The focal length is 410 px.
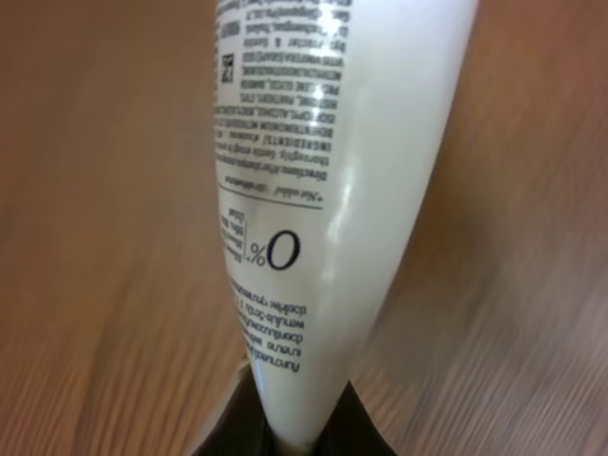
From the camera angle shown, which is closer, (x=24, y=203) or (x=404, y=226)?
(x=404, y=226)

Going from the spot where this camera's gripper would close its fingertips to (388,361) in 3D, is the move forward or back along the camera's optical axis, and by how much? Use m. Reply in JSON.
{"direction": "forward", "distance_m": 0.153}

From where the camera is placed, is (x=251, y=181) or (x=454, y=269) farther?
(x=454, y=269)

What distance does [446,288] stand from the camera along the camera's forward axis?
0.24 metres

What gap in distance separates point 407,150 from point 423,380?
21.9 centimetres

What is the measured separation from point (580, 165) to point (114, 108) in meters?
0.28

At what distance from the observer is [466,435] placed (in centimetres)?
24.6

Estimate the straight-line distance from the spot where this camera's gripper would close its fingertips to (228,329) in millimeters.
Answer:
169

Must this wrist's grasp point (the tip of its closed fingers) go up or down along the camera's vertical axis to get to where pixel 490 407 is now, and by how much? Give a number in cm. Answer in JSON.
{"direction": "down", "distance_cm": 7.1}

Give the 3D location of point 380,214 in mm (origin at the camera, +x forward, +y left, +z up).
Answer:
(62, -11, 2)

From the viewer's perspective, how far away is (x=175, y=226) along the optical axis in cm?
25.4

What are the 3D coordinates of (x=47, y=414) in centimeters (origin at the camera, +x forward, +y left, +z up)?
(27.2, 17.3, -12.6)

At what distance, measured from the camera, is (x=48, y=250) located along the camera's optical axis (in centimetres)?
26.3

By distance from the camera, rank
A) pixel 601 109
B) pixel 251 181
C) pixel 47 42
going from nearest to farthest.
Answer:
pixel 251 181
pixel 601 109
pixel 47 42

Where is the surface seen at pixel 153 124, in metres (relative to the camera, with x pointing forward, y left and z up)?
(0.251, 0.093, 0.064)

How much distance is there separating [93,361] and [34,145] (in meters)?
0.15

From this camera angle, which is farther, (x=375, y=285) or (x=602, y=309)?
(x=602, y=309)

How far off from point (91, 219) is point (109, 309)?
0.06 m

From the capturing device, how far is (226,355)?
0.843ft

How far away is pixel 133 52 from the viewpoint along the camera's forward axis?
249mm

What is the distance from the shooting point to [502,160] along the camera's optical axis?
233mm

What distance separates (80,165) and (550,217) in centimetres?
28.4

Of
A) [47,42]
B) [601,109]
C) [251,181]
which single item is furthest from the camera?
[47,42]

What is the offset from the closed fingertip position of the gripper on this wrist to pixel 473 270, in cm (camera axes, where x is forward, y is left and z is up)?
(14.4, -10.0, 1.0)

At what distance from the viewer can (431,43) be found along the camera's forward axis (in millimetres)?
59

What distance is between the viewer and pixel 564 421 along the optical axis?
0.787 feet
